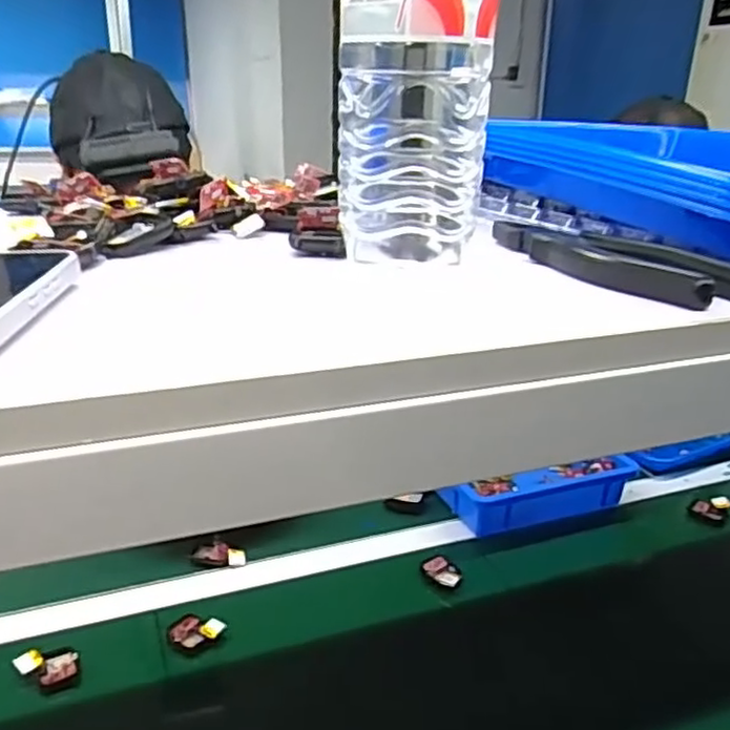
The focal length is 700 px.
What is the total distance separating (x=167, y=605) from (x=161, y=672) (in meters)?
0.09

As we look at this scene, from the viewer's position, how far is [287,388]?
243 millimetres

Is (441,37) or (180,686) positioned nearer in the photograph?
(441,37)

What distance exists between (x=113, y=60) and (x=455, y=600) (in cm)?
75.0

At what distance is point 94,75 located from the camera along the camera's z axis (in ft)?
2.80

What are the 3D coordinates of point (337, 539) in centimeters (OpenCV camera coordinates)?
(-3.4, 21.5, 84.3)

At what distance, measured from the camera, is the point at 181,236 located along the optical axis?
16.47 inches

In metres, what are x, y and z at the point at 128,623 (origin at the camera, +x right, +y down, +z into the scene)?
(-0.243, 0.266, 0.694)

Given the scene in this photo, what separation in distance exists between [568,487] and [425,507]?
17.9 centimetres

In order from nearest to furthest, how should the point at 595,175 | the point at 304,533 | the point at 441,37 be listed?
the point at 441,37, the point at 595,175, the point at 304,533

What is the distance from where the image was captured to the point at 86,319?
30.3cm

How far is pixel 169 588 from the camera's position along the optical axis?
0.74 meters

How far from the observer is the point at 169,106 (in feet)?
2.89

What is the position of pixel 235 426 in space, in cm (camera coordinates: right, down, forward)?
(-4.4, 2.2, 23.8)

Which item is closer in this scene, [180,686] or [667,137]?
[667,137]

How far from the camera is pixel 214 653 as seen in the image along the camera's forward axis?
2.167ft

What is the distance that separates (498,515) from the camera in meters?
0.84

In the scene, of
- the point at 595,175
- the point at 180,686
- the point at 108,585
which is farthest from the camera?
the point at 180,686

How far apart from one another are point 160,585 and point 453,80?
61.5cm

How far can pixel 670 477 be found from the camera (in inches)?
39.36

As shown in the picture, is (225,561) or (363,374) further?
(225,561)

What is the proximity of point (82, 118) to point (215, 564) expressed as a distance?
54.4 centimetres
